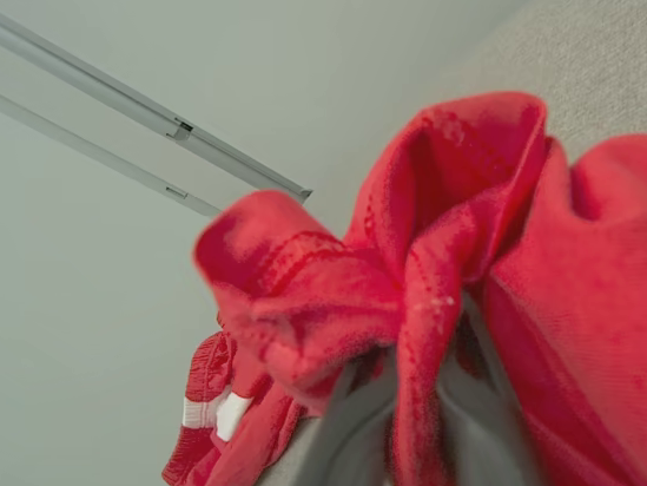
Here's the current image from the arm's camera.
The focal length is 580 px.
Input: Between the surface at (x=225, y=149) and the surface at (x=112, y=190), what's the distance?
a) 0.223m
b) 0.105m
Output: a) 0.223m
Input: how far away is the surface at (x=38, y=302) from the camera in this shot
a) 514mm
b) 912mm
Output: b) 912mm
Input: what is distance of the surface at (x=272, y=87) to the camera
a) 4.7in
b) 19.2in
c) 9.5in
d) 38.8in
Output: d) 38.8in
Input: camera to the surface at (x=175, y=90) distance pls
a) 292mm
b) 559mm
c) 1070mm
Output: c) 1070mm
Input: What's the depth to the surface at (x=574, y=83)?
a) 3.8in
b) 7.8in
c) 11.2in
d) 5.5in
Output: c) 11.2in
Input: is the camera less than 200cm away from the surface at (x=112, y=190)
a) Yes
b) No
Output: a) Yes
